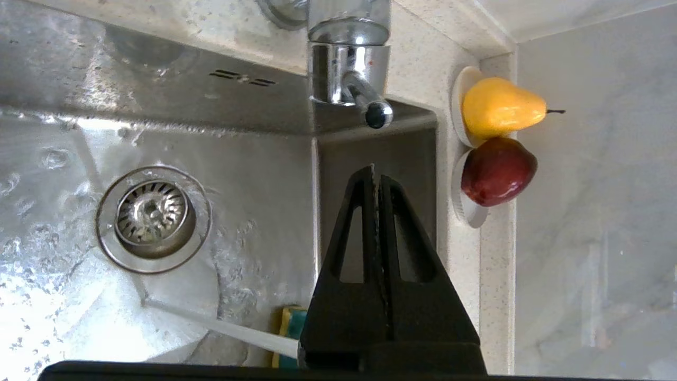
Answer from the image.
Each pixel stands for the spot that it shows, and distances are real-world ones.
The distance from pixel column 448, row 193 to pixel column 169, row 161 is 34.8 cm.
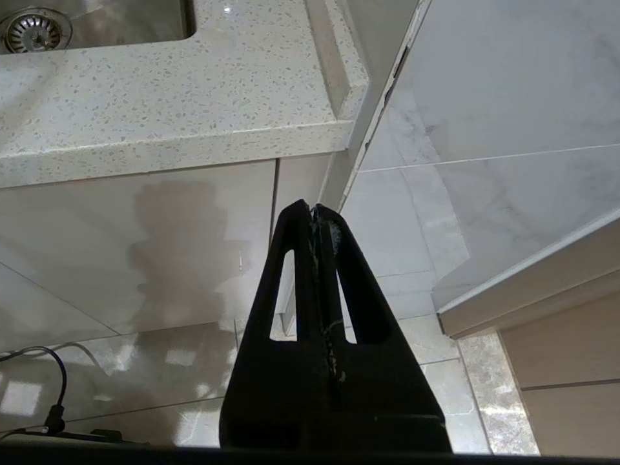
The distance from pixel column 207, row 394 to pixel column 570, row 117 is 88.2 cm.
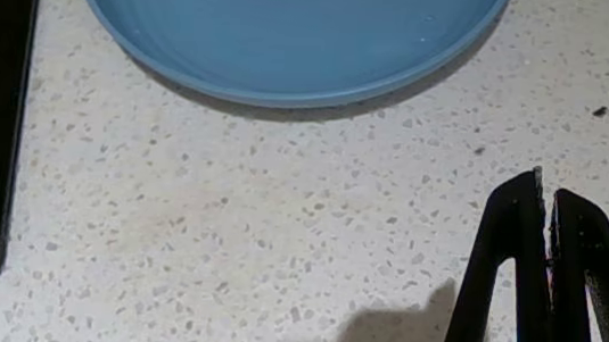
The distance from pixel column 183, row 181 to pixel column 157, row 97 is 4.6 cm.
